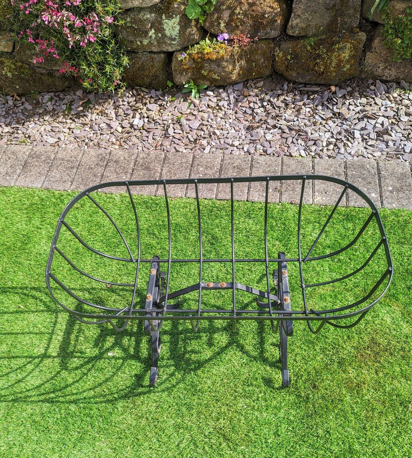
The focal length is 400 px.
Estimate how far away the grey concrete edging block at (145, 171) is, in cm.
336.5
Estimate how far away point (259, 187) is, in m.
3.227
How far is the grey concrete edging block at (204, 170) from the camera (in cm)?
329.5
